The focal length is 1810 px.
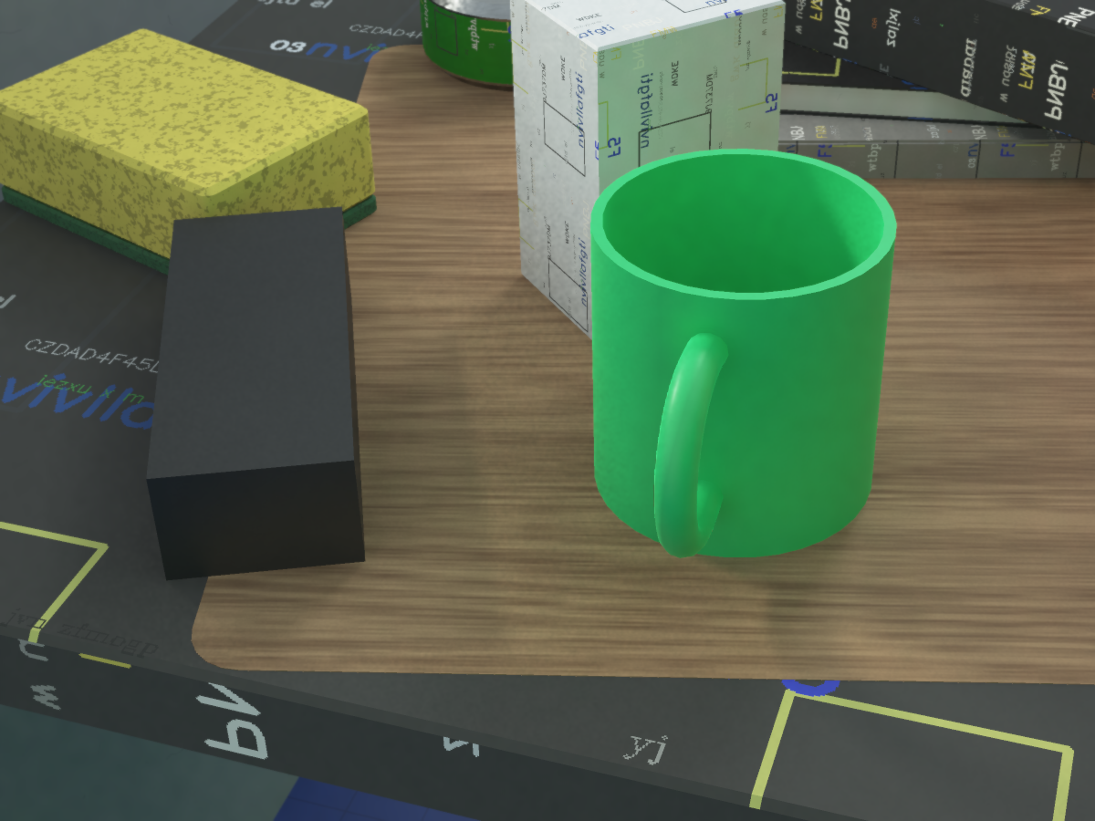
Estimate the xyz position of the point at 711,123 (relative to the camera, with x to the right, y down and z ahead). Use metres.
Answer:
(0.047, -0.082, 0.519)

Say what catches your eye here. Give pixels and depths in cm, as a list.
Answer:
- sponge (175, 144): 57.5 cm

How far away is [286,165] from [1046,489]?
9.96 inches

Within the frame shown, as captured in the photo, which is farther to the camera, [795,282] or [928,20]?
[928,20]

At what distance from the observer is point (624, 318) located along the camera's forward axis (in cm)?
43.9

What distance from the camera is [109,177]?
0.578m

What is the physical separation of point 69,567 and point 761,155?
210mm

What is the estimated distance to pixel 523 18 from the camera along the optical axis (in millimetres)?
521

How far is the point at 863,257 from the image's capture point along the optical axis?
468mm

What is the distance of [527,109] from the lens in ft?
1.762

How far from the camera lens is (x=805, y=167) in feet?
1.552

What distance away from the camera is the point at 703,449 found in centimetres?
44.5

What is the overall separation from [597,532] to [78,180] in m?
0.229

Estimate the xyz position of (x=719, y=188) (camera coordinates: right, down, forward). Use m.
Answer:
(0.046, -0.059, 0.483)

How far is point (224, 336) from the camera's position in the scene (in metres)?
0.495

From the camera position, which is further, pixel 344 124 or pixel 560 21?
pixel 344 124

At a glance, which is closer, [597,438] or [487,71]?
[597,438]

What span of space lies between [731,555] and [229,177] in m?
0.203
